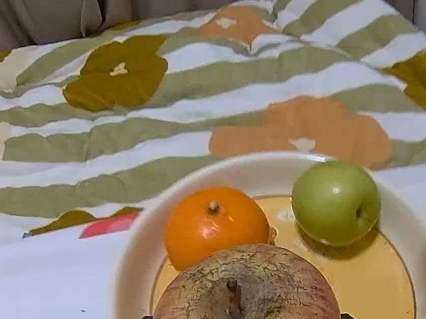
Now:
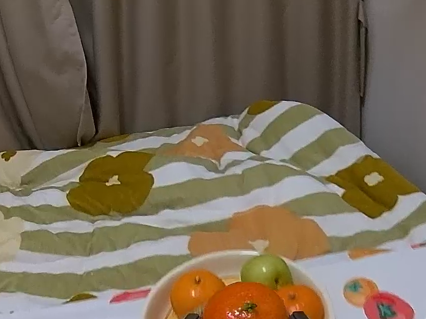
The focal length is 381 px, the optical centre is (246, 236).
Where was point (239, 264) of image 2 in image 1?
[285, 178]
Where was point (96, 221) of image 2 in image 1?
[97, 118]
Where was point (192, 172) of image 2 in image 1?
[216, 54]
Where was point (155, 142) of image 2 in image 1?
[172, 26]
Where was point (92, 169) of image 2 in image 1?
[95, 59]
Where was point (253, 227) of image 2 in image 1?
[293, 122]
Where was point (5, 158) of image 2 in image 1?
[0, 59]
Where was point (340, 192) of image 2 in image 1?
[402, 86]
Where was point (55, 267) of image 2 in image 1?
[43, 178]
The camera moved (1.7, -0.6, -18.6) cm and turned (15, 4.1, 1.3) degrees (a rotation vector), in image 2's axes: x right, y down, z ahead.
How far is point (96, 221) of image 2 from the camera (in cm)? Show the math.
Match in image 1: (97, 118)
Lens distortion: too large to triangulate
Depth ≈ 89.7 cm
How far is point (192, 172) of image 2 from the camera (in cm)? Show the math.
Match in image 1: (216, 54)
Lens distortion: too large to triangulate
Depth ≈ 94.5 cm
